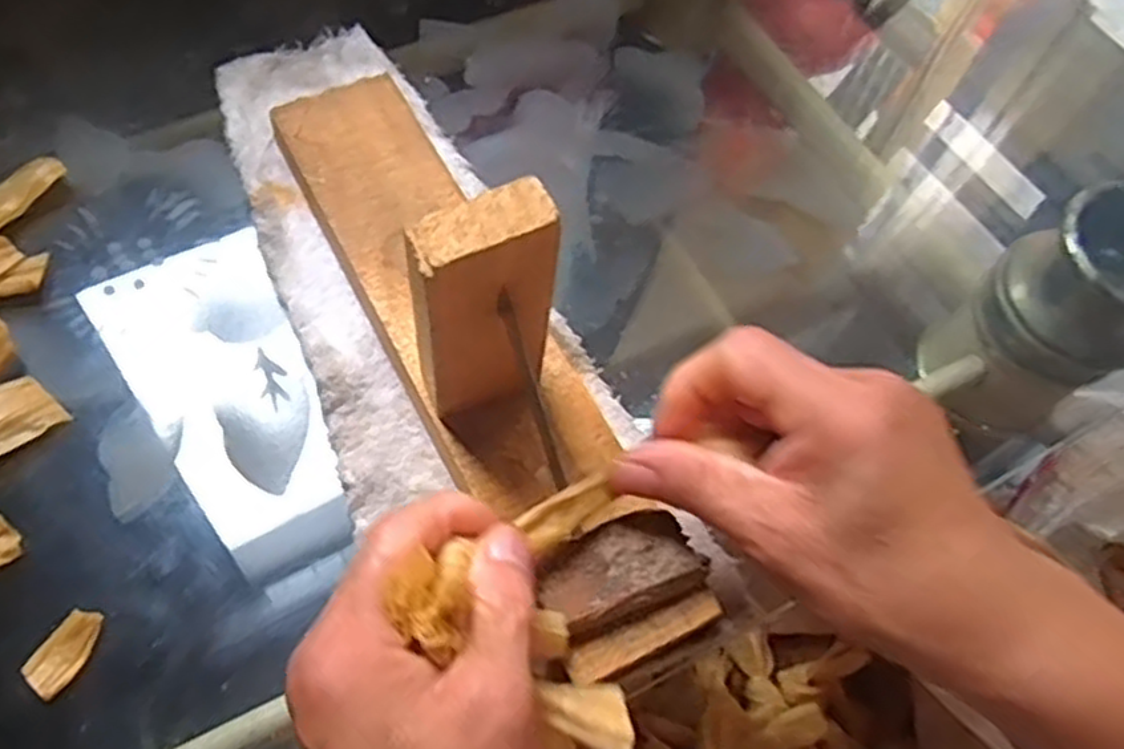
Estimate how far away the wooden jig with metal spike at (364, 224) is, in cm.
32.5
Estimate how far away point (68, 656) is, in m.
0.310
